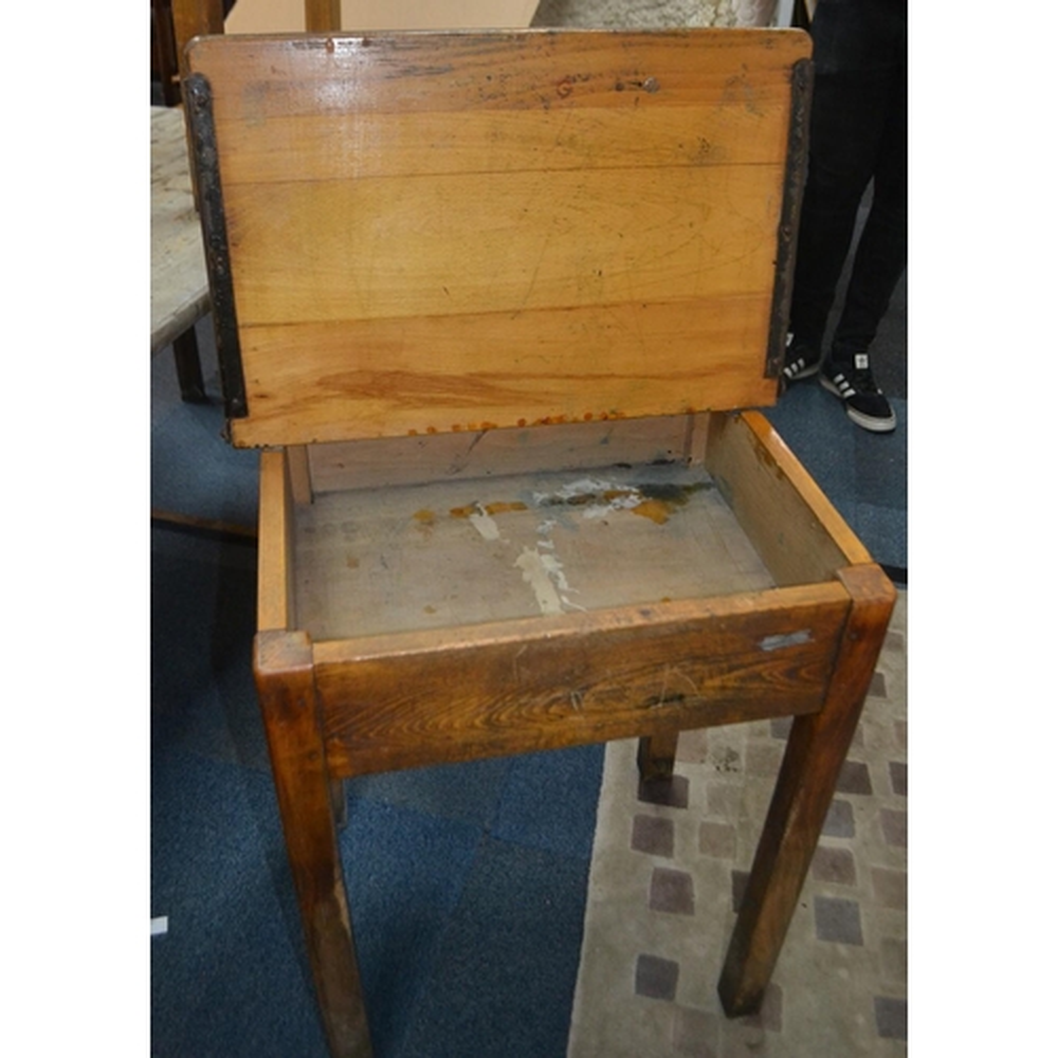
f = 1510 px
**Question:** What's the depth of the wooden desk lid seen at <498, 225> in this frame?
**Answer:** 1.54 m

**Question:** distance from camera to the desk leg seen at <805, 798>?
**Answer:** 1.53 m

**Question:** Taking depth into account, what's the distance between the black sneaker seen at <860, 394> and the surface at <271, 335>?
**Answer:** 1.84 m

